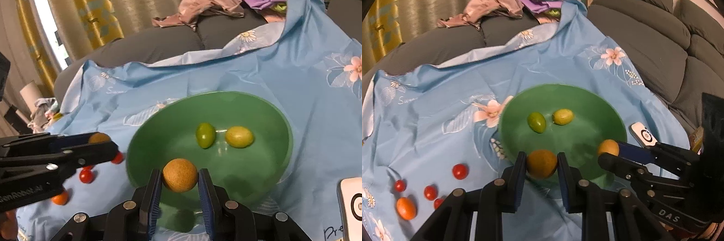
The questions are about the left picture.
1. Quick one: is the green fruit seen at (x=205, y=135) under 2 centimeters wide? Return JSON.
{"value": false}
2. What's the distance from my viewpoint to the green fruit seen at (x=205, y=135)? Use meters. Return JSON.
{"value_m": 0.273}
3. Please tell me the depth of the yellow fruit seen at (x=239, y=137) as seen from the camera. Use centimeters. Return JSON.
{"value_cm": 24.5}
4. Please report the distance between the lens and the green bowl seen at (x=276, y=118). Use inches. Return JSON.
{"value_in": 7.5}
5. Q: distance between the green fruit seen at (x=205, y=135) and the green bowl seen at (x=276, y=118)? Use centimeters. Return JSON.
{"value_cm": 11.9}
